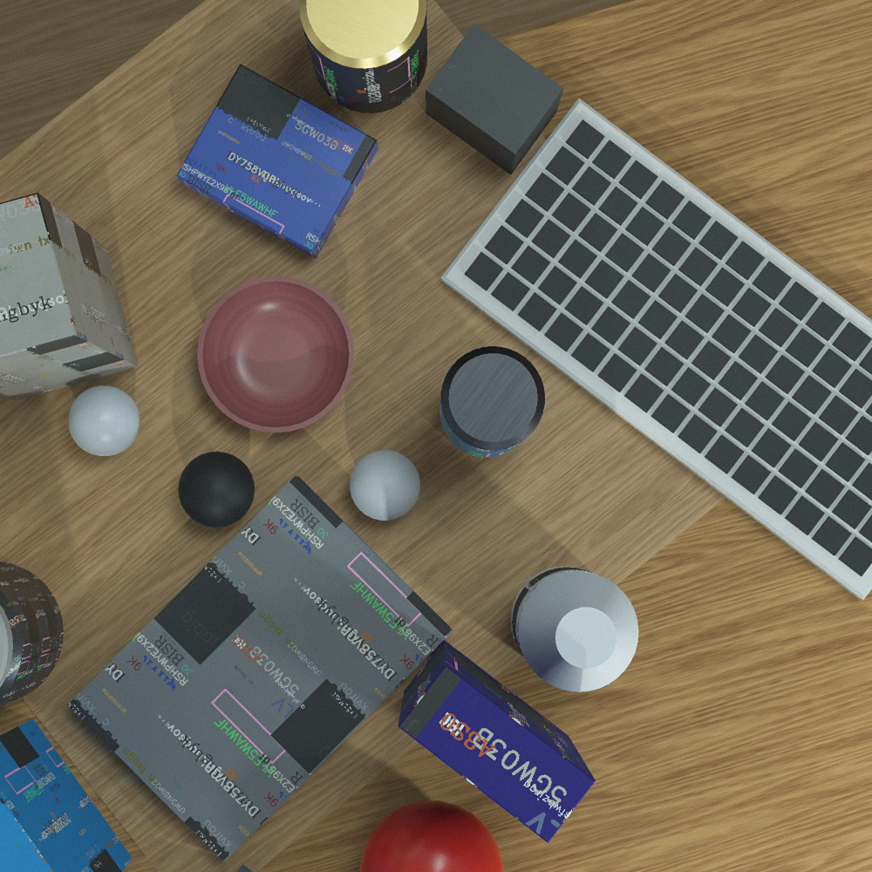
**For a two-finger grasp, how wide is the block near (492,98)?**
6.5 cm

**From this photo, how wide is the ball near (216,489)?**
4.2 cm

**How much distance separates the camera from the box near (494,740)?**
92.6 cm

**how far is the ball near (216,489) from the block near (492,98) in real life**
26.2 cm

